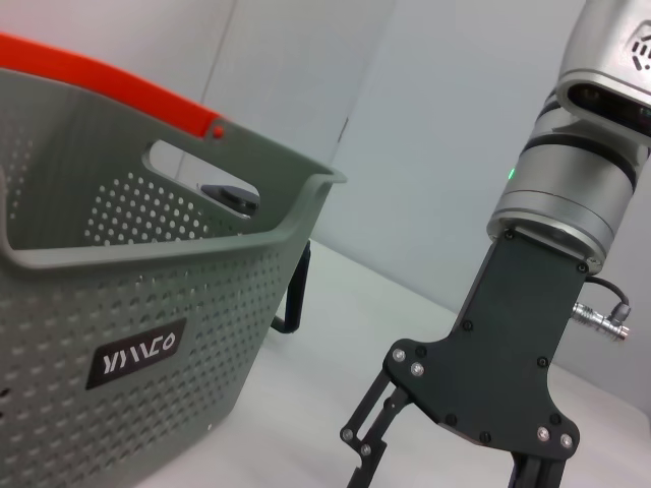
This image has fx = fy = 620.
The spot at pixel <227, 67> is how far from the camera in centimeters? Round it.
88

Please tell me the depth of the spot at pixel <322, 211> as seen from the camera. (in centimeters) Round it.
103

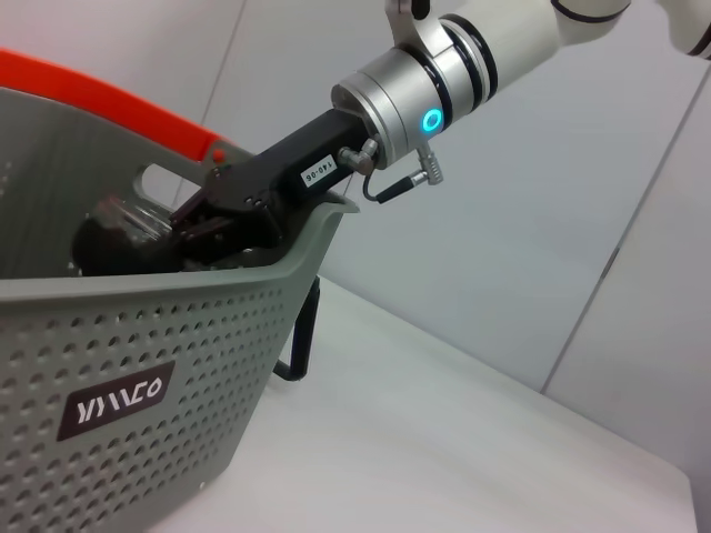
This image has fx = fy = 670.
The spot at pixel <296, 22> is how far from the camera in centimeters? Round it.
101

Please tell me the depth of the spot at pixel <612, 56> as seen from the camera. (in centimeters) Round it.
83

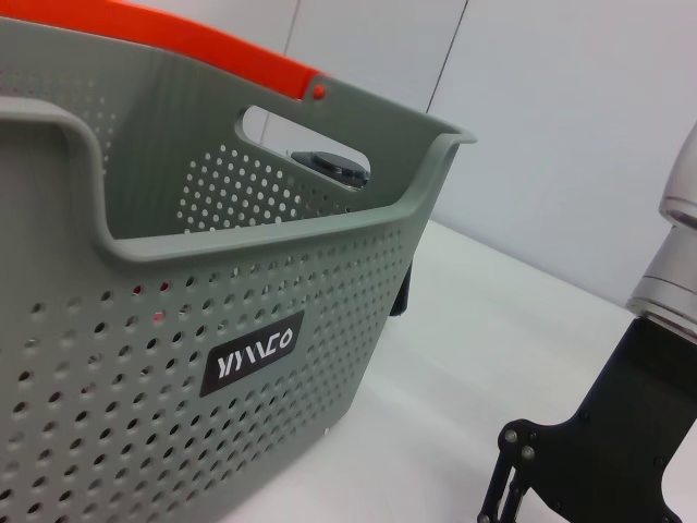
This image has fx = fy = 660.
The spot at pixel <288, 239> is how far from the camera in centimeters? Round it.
23

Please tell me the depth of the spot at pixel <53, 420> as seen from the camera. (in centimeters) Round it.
19

